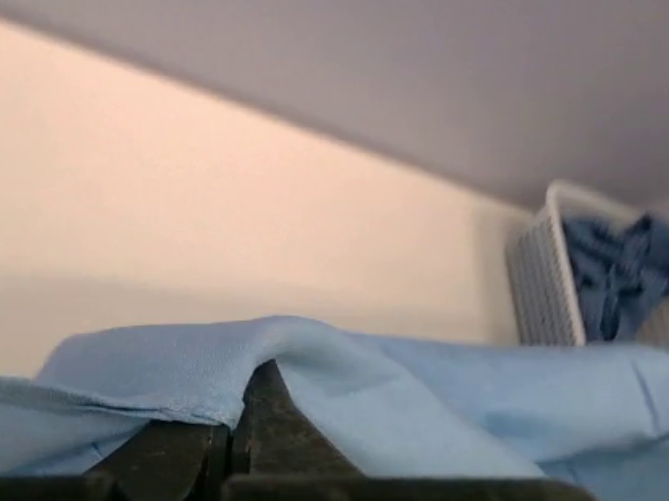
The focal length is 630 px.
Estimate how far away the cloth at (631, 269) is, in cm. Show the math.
Actual span ≈ 14.3 cm
Edges: (629, 227), (636, 331)
Apparent span = sqrt((636 - 629)^2 + (331 - 227)^2) = 104 px
Depth = focal length * actual span / apparent span = 630 * 14.3 / 104 = 86.6 cm
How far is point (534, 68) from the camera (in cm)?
65.1
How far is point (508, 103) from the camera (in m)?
0.702
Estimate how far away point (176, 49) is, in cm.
62.3
